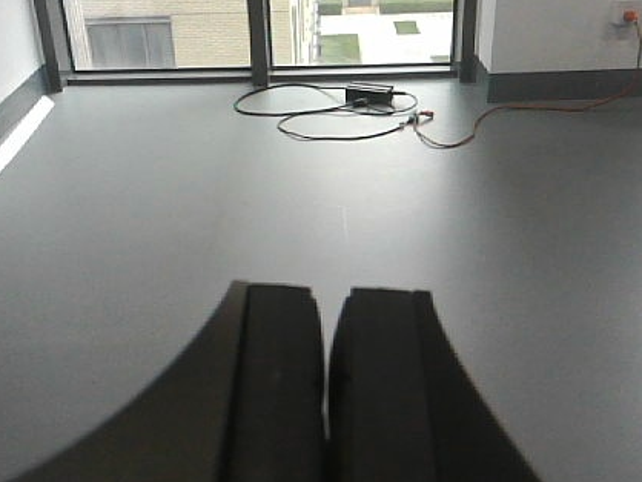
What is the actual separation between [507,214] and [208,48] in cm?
153.8

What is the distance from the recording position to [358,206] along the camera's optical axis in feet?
6.80

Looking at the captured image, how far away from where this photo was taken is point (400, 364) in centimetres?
10.1

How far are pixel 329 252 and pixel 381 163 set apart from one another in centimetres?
54.7

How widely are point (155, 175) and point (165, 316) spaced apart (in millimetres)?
729

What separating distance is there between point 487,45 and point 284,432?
9.109 ft

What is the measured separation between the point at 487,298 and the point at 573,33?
4.518 ft

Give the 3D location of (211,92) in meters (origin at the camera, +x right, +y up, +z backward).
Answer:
(-0.427, 0.577, -2.906)

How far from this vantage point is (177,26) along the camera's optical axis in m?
2.96

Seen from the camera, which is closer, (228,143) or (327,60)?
(228,143)

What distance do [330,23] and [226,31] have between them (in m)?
0.42

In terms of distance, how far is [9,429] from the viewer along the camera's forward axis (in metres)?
1.37

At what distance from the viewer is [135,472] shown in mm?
78

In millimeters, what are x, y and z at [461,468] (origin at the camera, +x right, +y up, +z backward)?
(15, -25, -86)

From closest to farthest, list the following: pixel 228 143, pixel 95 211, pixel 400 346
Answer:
pixel 400 346, pixel 95 211, pixel 228 143

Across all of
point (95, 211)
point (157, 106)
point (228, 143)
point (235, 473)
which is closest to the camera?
point (235, 473)

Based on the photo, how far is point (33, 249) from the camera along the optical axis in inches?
74.84

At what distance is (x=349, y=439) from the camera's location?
9.0 cm

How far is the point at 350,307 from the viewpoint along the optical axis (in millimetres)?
116

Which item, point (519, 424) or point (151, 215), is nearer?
point (519, 424)

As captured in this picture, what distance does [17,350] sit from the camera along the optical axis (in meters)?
1.56

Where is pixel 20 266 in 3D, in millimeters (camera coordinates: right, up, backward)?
(-723, -60, -1836)

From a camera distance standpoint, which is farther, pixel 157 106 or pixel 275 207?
pixel 157 106
